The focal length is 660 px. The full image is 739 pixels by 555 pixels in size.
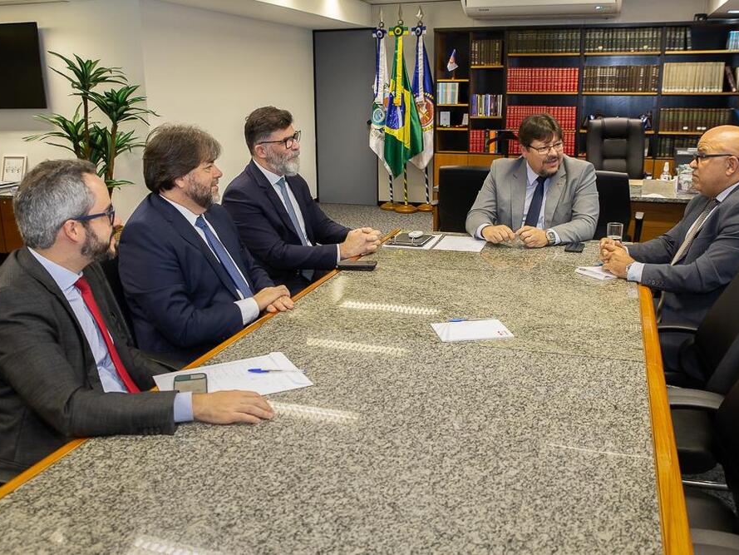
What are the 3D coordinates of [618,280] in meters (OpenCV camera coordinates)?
(0.99, 0.01, 2.60)

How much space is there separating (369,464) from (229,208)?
2083 mm

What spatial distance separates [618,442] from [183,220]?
1683mm

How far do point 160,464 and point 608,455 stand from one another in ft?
2.91

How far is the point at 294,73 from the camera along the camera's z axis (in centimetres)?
837

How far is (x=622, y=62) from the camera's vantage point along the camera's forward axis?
25.9ft

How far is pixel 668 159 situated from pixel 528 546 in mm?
7536

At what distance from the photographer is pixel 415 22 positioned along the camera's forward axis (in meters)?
8.40

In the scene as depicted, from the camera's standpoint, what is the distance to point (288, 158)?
127 inches

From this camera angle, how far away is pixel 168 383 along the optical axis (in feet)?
5.61

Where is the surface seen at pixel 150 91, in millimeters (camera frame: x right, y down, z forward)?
(-1913, -1630, 5763)

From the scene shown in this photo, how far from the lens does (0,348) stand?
150 cm

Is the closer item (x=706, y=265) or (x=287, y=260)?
(x=706, y=265)

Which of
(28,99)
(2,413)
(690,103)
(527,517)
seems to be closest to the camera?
(527,517)

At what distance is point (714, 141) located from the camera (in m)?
2.77

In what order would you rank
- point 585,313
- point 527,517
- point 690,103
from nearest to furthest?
point 527,517, point 585,313, point 690,103

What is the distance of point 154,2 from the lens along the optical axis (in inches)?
225

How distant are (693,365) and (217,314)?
1.73 meters

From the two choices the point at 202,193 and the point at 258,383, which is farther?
the point at 202,193

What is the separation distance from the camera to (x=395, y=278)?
2.61 metres

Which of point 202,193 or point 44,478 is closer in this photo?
point 44,478

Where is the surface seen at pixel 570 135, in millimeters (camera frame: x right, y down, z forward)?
(2405, -1700, 7818)

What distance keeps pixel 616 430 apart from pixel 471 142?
7206 mm
